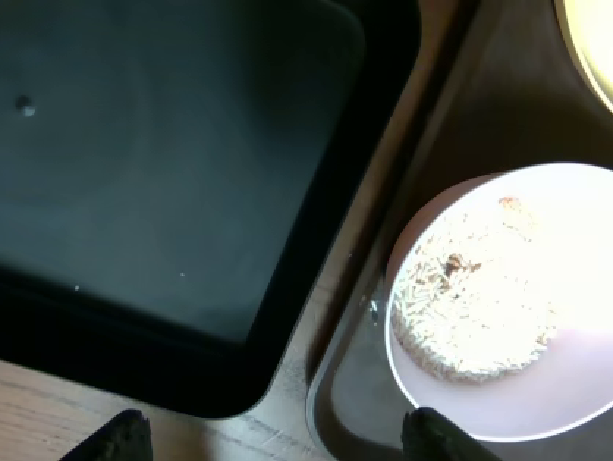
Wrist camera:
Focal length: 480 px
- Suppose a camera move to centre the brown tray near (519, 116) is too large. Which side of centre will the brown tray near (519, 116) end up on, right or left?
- Left.
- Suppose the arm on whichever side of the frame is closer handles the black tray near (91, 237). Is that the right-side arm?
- No.
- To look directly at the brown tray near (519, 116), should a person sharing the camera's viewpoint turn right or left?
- Right.
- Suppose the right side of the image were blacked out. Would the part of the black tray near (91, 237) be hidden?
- No.
